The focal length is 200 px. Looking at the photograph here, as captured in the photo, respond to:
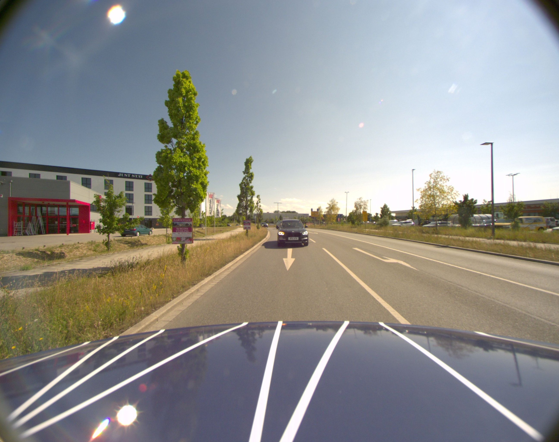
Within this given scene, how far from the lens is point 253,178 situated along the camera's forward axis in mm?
17313

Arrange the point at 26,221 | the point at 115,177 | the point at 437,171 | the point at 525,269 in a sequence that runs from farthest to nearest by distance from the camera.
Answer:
1. the point at 115,177
2. the point at 26,221
3. the point at 437,171
4. the point at 525,269

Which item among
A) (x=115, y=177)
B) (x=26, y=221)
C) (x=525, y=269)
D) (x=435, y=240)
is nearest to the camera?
(x=525, y=269)

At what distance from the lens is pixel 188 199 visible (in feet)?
20.0

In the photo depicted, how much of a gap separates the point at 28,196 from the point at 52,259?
18645mm

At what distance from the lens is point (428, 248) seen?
38.6 feet

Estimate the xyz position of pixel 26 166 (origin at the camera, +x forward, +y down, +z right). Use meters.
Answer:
(42.45, -12.19, -54.95)

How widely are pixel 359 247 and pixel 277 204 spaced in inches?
1795

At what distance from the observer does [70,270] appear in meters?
6.48

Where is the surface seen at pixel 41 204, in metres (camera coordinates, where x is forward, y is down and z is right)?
(25.73, -2.47, -31.30)

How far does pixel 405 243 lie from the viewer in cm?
1397

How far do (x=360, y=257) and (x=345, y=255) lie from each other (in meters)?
0.78

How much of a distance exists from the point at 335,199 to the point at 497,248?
152 ft

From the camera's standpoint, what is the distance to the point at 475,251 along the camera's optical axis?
990 cm

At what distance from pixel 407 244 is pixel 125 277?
1552cm

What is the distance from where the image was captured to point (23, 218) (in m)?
24.1

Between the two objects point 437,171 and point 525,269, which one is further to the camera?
point 437,171

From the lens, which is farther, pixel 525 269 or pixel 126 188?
pixel 126 188

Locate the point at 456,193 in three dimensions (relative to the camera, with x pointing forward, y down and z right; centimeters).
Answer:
(2136, -317, 1912)

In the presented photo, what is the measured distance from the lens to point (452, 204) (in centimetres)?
2128

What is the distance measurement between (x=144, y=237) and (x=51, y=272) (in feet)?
59.6

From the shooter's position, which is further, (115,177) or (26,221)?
(115,177)

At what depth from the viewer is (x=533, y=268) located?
670 centimetres
